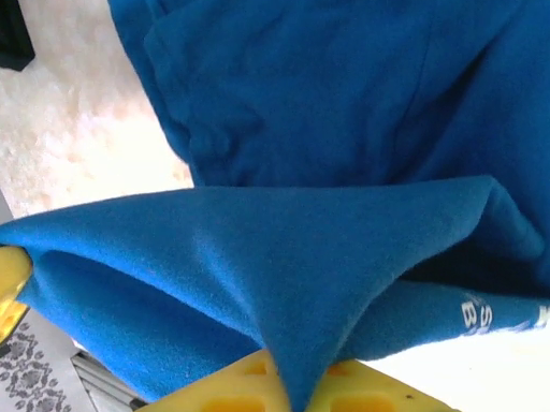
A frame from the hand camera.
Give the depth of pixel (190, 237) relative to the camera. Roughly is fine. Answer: 13 cm
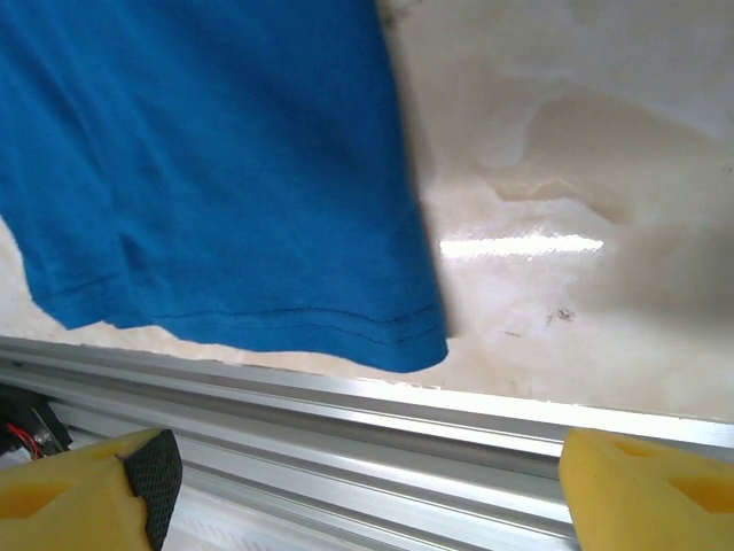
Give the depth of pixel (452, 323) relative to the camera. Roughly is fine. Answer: 14 cm
